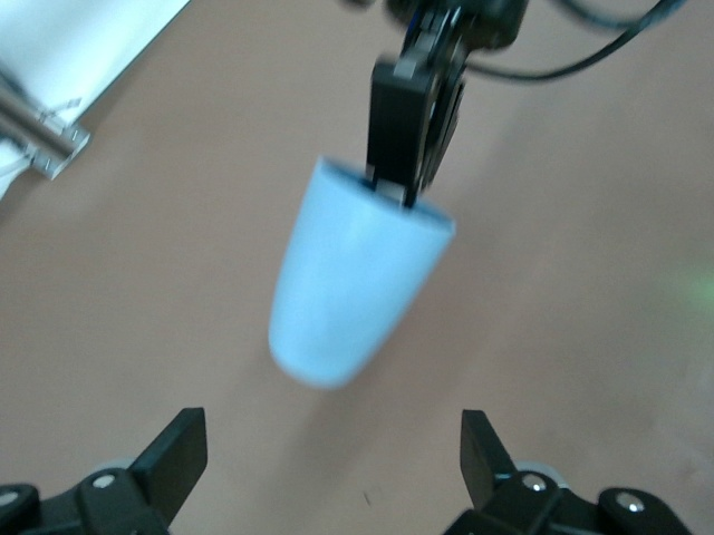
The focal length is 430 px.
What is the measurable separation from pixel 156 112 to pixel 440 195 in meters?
0.452

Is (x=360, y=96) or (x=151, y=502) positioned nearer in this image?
(x=151, y=502)

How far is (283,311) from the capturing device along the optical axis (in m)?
0.344

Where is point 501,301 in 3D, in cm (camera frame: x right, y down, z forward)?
(20.7, 4.3, 63.5)

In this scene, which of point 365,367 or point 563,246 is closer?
point 365,367

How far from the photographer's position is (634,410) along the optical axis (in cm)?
61.8

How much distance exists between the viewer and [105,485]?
0.102 meters

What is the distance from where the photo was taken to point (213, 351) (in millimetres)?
604

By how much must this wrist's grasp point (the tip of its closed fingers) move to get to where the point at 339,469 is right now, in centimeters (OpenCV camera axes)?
(-1.8, 20.7, 42.2)

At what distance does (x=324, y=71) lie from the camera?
681 millimetres

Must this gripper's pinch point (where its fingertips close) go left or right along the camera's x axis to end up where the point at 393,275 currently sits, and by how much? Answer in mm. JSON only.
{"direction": "right", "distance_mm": 34}

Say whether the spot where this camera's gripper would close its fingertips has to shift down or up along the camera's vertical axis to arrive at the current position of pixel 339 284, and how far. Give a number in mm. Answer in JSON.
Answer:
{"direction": "up", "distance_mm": 53}

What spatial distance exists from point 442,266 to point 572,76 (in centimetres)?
39.2

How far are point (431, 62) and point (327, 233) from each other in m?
0.139

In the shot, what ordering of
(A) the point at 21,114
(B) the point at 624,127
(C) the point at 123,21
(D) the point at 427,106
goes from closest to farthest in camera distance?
(D) the point at 427,106
(A) the point at 21,114
(C) the point at 123,21
(B) the point at 624,127

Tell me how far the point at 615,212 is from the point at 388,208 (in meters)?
0.527

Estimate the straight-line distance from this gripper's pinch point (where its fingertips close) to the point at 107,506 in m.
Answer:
0.084

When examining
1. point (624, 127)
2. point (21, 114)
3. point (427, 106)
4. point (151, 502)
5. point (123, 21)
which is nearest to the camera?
point (151, 502)

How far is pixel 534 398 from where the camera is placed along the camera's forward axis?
0.614m

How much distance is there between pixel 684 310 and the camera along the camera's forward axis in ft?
2.117

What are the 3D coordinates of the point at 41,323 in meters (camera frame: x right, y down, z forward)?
(-0.446, 0.072, 0.599)

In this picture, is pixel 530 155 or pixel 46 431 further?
pixel 530 155

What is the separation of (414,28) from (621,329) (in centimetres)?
54.4

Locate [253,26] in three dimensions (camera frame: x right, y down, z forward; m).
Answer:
(-0.171, -0.396, 0.689)

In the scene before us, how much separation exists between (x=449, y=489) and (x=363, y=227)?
45.4 centimetres

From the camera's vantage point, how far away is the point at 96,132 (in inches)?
25.52

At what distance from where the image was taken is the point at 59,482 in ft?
1.861
